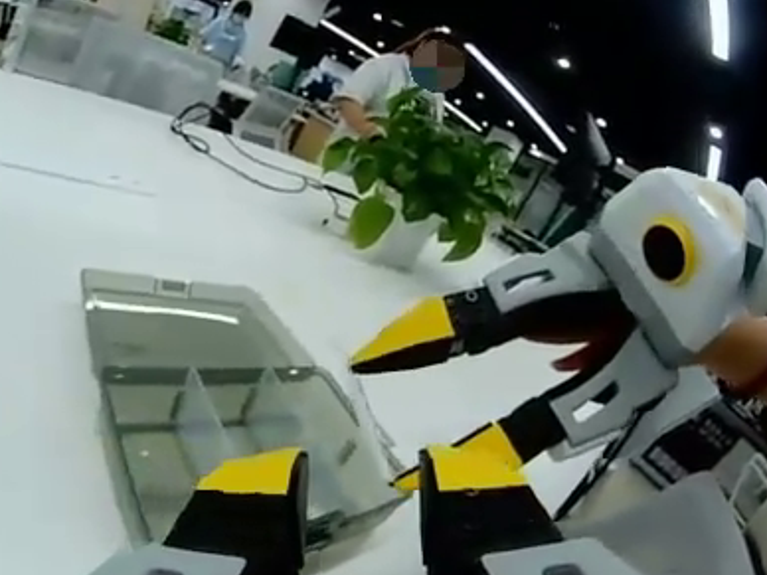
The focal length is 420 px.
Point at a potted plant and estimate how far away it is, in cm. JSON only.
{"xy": [431, 178], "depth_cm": 68.8}
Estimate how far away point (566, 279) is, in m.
0.180
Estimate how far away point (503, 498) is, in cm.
7.6
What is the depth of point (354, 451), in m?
0.261
